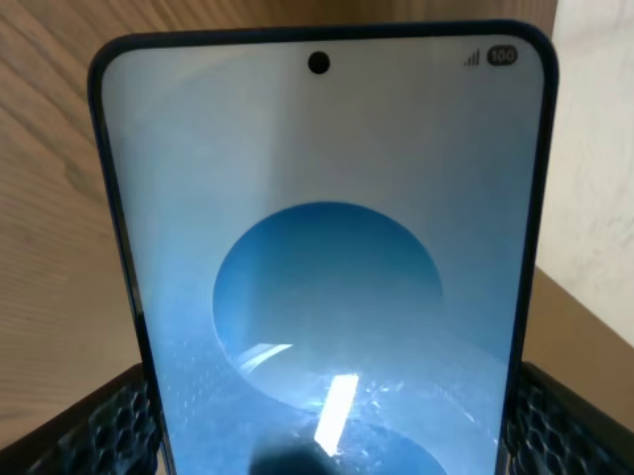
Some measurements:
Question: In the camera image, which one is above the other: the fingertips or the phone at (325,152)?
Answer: the phone at (325,152)

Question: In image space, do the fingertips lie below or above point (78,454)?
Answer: above

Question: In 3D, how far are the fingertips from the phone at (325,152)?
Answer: about 53 millimeters

